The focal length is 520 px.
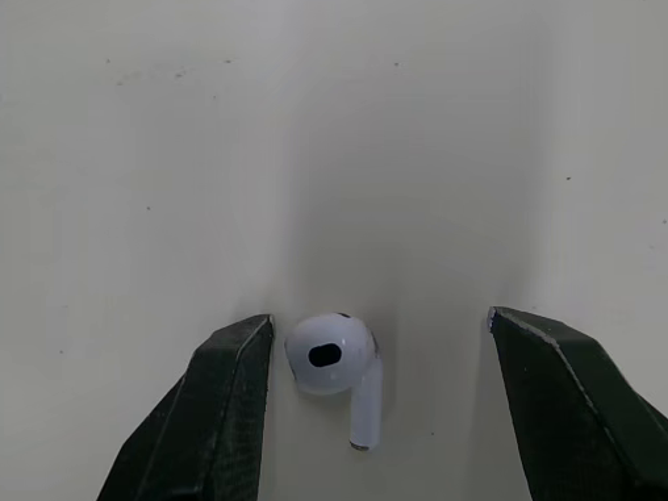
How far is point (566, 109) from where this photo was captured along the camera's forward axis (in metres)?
0.103

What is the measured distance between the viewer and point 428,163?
0.341 ft

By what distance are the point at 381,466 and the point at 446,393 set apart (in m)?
0.021

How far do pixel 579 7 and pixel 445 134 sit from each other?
3.5cm

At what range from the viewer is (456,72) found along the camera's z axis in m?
0.102

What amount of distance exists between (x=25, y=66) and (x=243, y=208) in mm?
50

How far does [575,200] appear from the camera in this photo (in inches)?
4.16

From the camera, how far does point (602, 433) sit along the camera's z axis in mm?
62

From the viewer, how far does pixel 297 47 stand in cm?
10.1

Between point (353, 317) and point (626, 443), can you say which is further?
point (353, 317)

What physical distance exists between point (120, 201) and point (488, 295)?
78 mm

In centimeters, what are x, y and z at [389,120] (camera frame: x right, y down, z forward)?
(1.1, -2.6, 10.3)

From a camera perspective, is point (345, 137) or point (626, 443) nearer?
point (626, 443)

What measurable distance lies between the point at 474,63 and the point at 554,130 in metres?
0.021

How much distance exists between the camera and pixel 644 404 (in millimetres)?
65

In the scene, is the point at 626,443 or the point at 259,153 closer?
the point at 626,443

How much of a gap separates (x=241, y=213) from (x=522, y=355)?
0.196ft

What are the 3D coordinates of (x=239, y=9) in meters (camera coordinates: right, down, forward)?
(-0.018, -0.045, 0.100)

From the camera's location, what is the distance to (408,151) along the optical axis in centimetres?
10.3

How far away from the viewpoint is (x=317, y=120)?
103mm

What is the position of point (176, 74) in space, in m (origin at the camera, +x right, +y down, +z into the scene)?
(-0.030, -0.034, 0.101)
